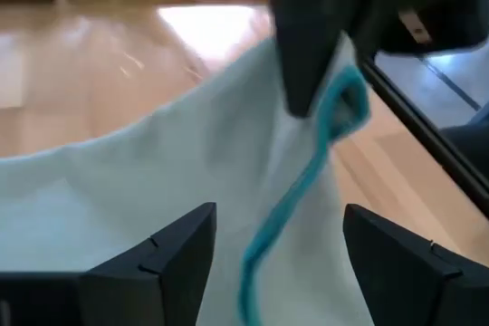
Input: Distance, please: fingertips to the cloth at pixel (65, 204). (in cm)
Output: Around 15.5 centimetres
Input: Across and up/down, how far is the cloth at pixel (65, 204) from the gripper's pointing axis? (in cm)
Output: Left 13.4 centimetres / down 3.2 centimetres
